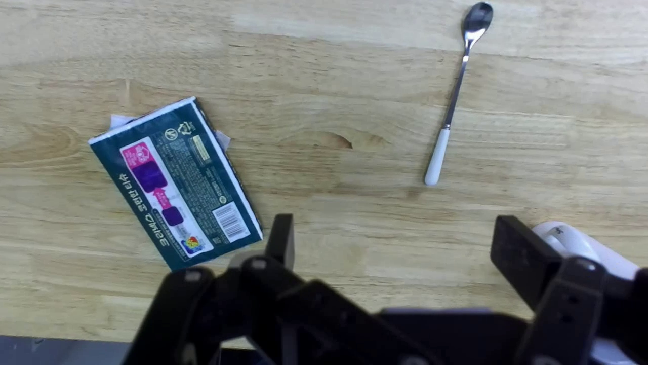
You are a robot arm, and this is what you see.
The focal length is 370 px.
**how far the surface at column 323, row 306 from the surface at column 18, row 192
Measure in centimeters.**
~45.6 cm.

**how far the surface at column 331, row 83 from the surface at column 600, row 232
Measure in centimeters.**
~34.6 cm.

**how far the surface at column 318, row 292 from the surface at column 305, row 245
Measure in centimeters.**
~33.4 cm.

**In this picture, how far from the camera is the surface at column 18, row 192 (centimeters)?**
~40.1 cm.

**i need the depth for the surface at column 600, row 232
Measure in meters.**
~0.419 m.

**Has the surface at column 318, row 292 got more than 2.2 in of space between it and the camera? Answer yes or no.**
Yes.

